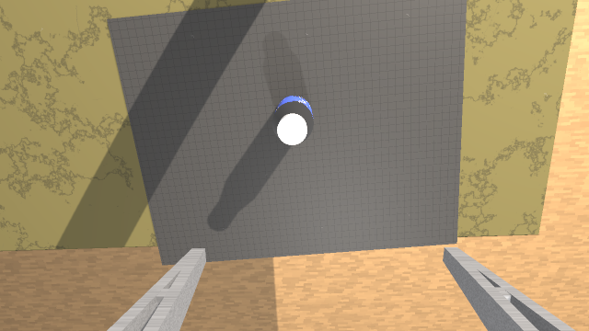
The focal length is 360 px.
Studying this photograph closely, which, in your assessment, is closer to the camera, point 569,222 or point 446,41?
point 446,41

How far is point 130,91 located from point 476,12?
0.447m

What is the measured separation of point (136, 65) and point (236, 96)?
132 millimetres

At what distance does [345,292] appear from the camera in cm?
151.4

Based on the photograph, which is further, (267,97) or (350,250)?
(350,250)

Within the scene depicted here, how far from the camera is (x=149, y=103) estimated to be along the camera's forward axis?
0.482 metres

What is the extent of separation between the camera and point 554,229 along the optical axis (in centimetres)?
141.6

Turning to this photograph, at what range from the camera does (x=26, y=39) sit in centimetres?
46.3

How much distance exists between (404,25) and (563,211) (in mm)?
1345

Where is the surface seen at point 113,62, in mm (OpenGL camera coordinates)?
(-232, 133, -469)

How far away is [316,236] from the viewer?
53.5 cm

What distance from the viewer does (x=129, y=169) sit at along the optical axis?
1.677 feet

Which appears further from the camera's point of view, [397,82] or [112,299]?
[112,299]

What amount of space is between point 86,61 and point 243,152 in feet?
0.757

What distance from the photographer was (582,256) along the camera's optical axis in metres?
1.448

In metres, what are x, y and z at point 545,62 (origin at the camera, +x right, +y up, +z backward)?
(0.317, 0.130, -0.461)

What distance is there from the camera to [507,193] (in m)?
0.513
